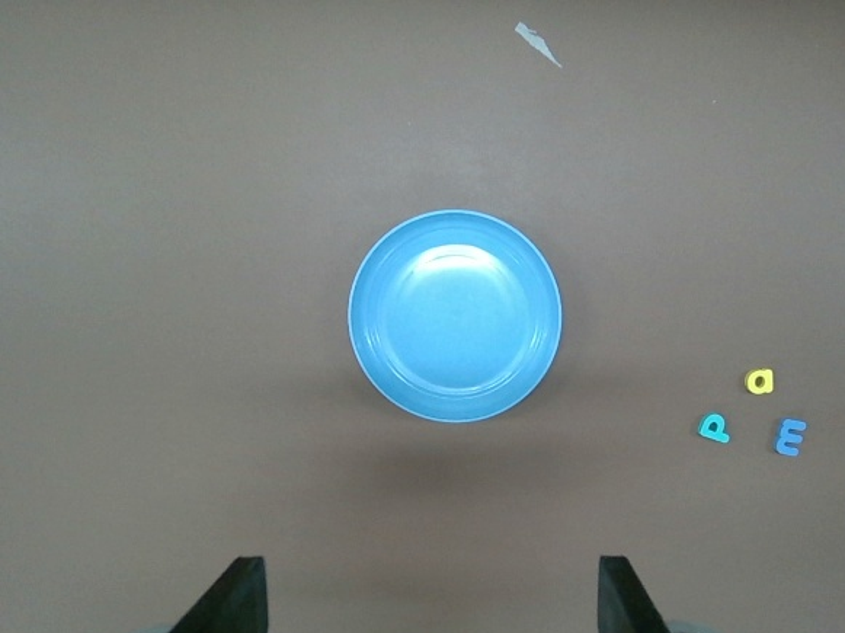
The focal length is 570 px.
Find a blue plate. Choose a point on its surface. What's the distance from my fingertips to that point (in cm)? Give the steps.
Where the fingertips would meet: pixel (434, 568), depth: about 16.4 cm
Blue plate: pixel (454, 316), depth: about 54.4 cm
Forward = object depth - fingertip depth = 54.4 - 16.4 = 38.0 cm
Right of the fingertips: about -0.5 cm
Down from the fingertips: about -10.0 cm
Distance = sqrt(forward^2 + right^2 + down^2) = sqrt(38.0^2 + (-0.5)^2 + (-10.0)^2) = 39.3 cm
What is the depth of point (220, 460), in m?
0.568
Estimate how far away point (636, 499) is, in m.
0.576
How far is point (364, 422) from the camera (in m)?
0.563
